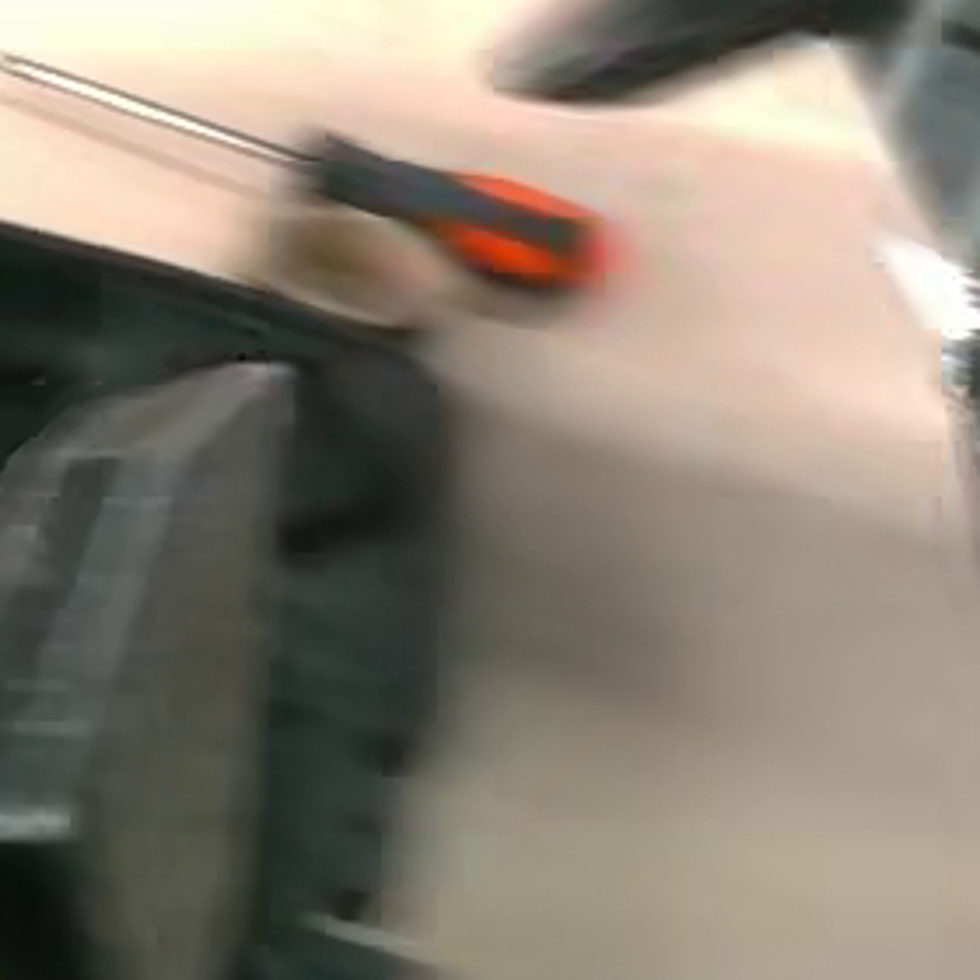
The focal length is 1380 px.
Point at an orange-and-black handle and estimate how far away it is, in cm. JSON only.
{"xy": [512, 232], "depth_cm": 37.2}
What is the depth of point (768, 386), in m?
0.371
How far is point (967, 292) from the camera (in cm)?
45.1
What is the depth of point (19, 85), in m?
0.394
